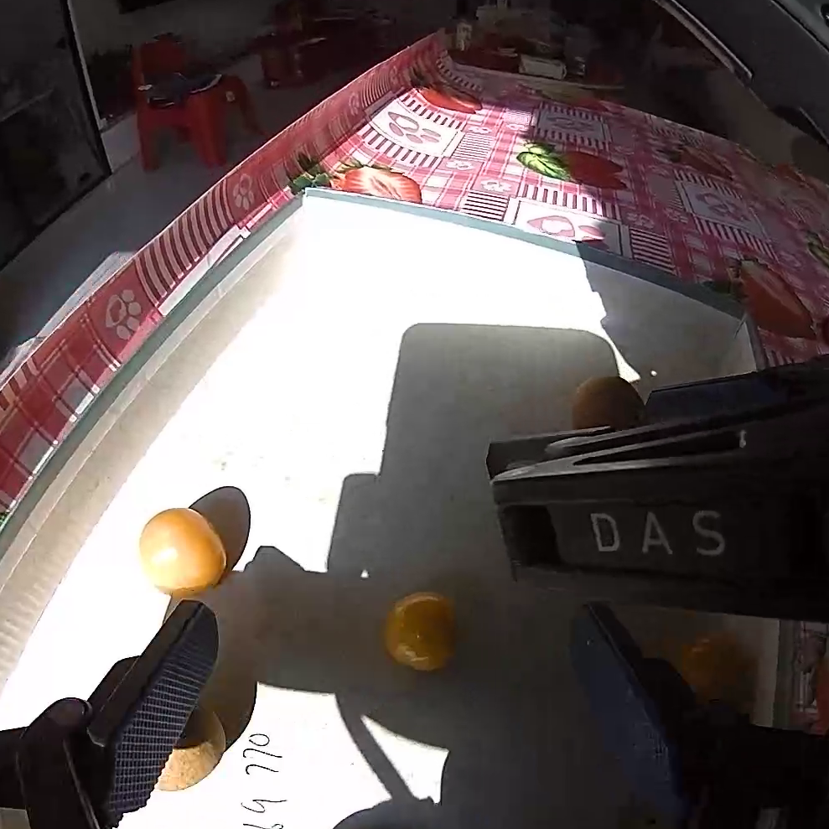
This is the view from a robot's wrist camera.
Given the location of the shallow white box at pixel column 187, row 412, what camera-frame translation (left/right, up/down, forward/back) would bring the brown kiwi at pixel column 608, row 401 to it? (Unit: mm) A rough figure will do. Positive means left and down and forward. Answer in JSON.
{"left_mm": 143, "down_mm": 2, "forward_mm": 16}
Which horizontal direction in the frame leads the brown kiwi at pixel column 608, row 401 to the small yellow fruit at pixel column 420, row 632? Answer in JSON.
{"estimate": "left"}
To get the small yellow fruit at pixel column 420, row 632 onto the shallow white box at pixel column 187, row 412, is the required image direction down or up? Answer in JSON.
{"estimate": "up"}
